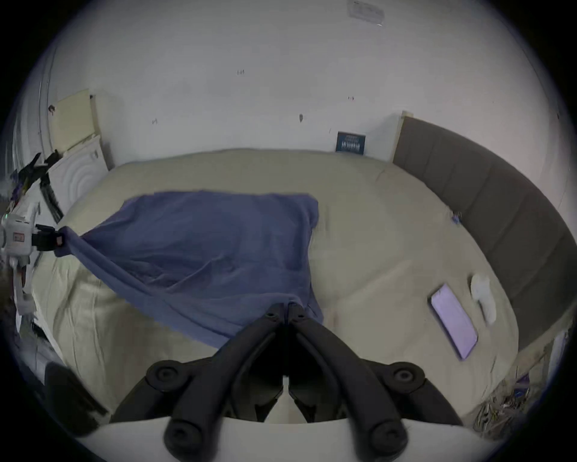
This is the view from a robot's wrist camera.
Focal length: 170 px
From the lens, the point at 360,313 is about 234 millimetres away.
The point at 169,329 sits 187 millimetres from the camera.
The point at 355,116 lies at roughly 786 millimetres from the camera.
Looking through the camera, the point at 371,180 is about 591 millimetres away.
